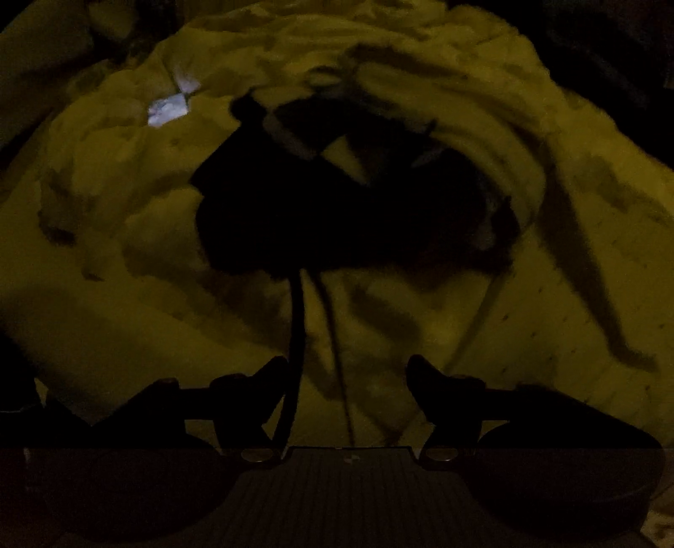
- the point at (x=325, y=440) vs the point at (x=484, y=312) farther: point at (x=325, y=440)
- the point at (x=606, y=334) distance from viewpoint (mm): 212
- depth of the point at (x=336, y=23) (mm): 377
- the point at (x=180, y=136) camera range (mm): 282
- depth to the point at (x=89, y=210) (mm): 267
- the point at (x=484, y=312) to the point at (x=180, y=136) straight line (mm): 344
- the point at (x=423, y=120) range from camera (mm): 163
